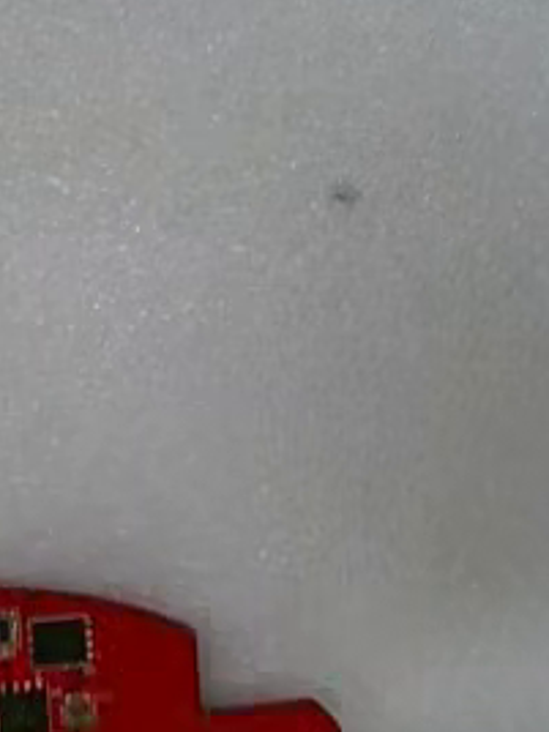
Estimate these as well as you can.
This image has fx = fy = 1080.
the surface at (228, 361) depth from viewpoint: 0.115 meters.
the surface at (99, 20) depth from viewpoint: 0.105 meters.
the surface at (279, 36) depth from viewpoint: 0.108 meters.
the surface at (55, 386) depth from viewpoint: 0.113 meters.
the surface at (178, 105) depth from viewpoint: 0.108 meters.
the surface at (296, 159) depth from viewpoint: 0.111 meters.
